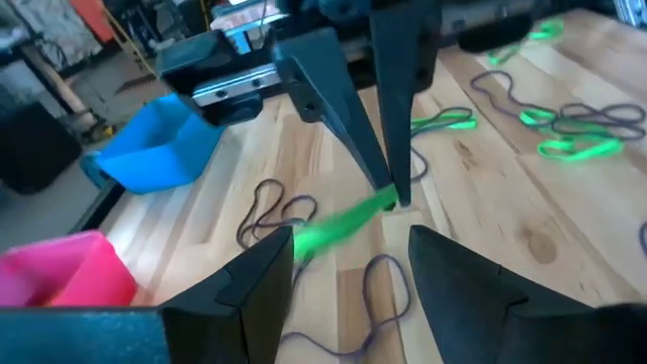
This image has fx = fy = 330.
<question>If the blue basket at (x=154, y=157) were slid sideways to the nearer side edge of the photo, which edge would it reach, left or right?</question>
<answer>left</answer>
<question>To get the pink basket at (x=93, y=284) out of the picture by the longest sideways route, do I slide it left or right?</question>
<answer>right</answer>
